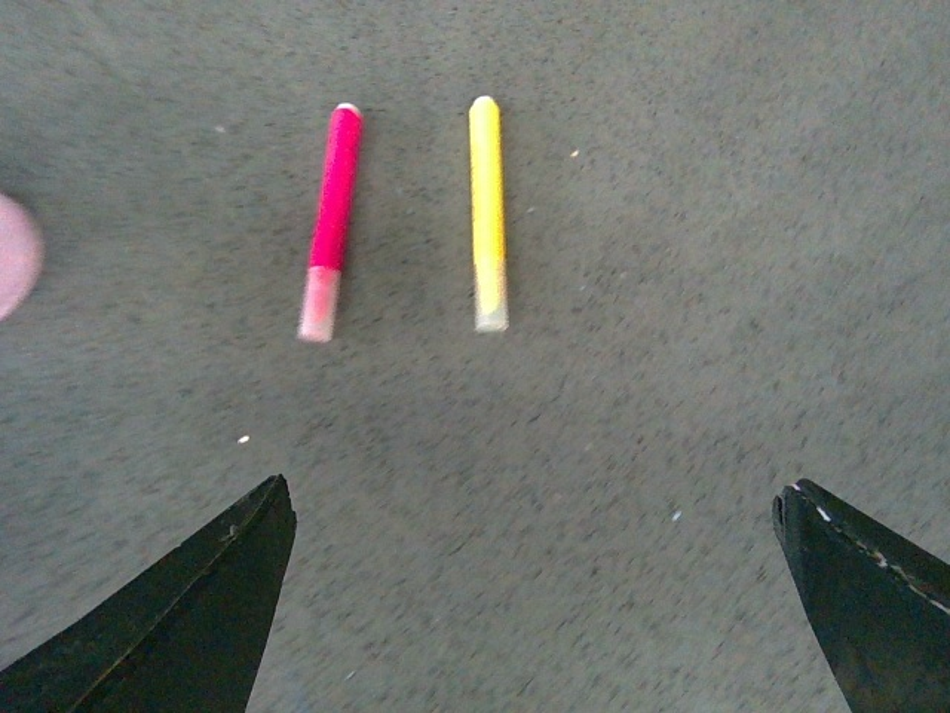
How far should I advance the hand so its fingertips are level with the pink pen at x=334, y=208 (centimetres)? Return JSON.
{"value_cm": 23}
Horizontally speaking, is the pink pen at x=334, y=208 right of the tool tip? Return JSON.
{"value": false}
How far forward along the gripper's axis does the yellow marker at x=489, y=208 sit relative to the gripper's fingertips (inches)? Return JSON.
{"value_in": 9}
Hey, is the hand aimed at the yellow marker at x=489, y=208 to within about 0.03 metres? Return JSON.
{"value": true}
